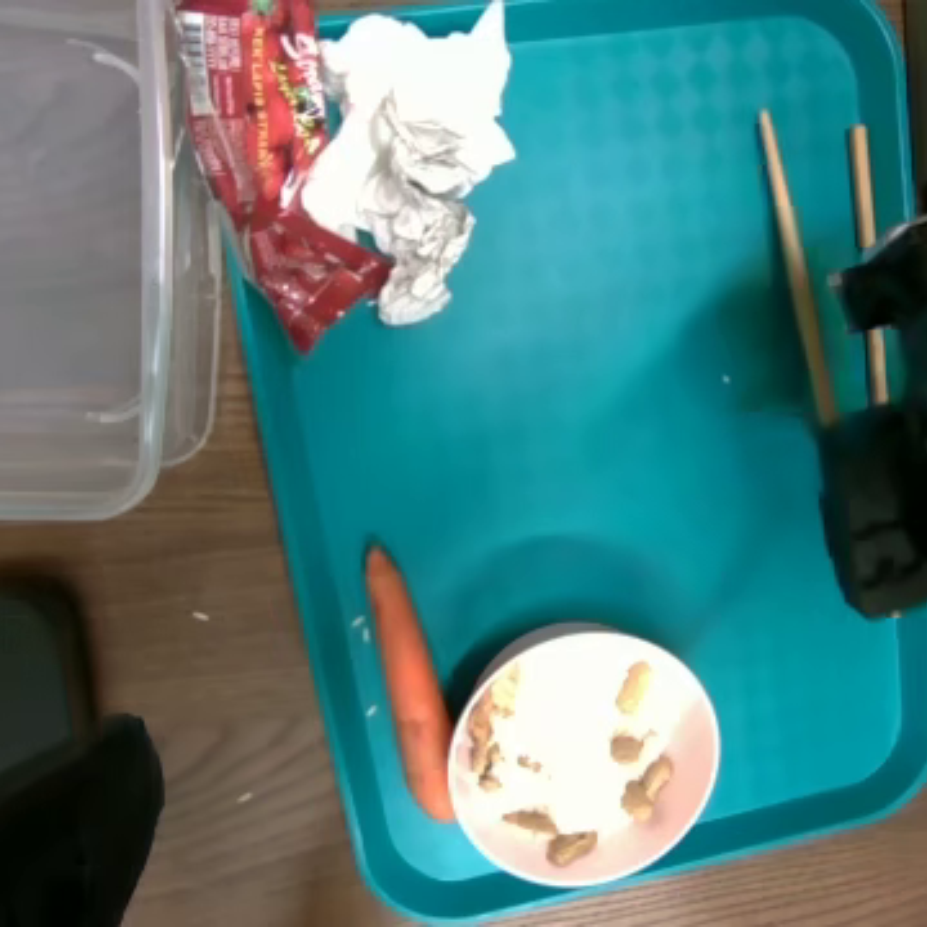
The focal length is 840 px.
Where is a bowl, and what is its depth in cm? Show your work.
Position in the image: (570, 660)
Edge pixels: (470, 703), (698, 817)
Size in the image = sqrt((698 - 470)^2 + (817 - 703)^2) = 255 px
Actual size: about 11.7 cm
Distance from the camera = focal length * actual size / size in the image = 840 * 11.7 / 255 = 38.5 cm
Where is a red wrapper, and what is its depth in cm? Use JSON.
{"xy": [251, 52], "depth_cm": 30.8}
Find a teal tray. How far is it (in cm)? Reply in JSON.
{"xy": [560, 439], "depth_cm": 38.4}
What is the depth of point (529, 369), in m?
0.377
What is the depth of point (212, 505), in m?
0.366
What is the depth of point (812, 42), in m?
0.373
